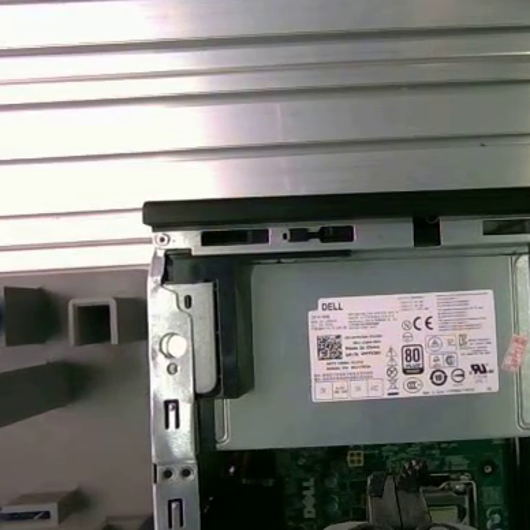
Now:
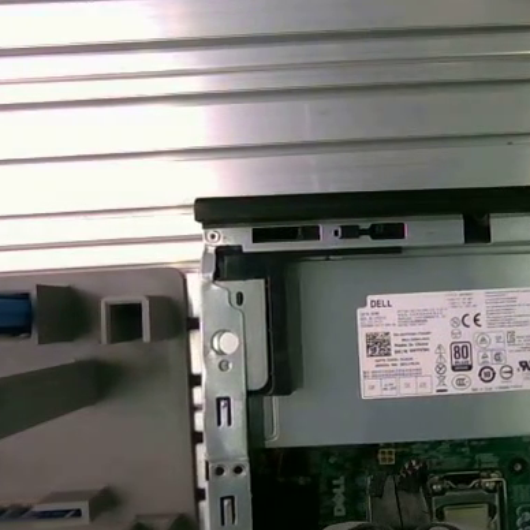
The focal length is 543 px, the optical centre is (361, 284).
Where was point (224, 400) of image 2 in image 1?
[172, 403]
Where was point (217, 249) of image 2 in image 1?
[166, 252]
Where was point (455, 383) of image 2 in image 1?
[406, 386]
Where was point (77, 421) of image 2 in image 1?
[48, 423]
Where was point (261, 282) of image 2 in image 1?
[210, 285]
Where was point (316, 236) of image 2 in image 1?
[265, 240]
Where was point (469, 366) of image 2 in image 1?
[420, 369]
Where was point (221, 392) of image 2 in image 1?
[170, 395]
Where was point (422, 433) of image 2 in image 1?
[373, 436]
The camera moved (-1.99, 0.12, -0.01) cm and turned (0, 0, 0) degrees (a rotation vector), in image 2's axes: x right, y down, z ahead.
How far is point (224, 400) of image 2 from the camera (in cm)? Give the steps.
In image 1: (172, 403)
Lens distortion: small
Corrected for the turn = (172, 403) rotated by (0, 0, 0) degrees = (172, 403)
Disparity in x = 172 - 224 = -52 px
Pixels from centre = 172 - 361 = -189 px
Depth = (focal length · move right - pixels from centre · move ahead) / disparity = (543 · (-1.99) - (-189) · (-0.01)) / (-52) = (-1080.57 - 1.89) / (-52) = -1082.46 / (-52) = 20.8 cm
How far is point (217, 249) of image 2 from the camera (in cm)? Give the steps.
In image 1: (166, 252)
Lens distortion: small
Corrected for the turn = (166, 252) rotated by (0, 0, 0) degrees = (166, 252)
Disparity in x = 166 - 217 = -51 px
Pixels from centre = 166 - 361 = -195 px
Depth = (focal length · move right - pixels from centre · move ahead) / disparity = (543 · (-1.99) - (-195) · (-0.01)) / (-51) = (-1080.57 - 1.95) / (-51) = -1082.52 / (-51) = 21.2 cm
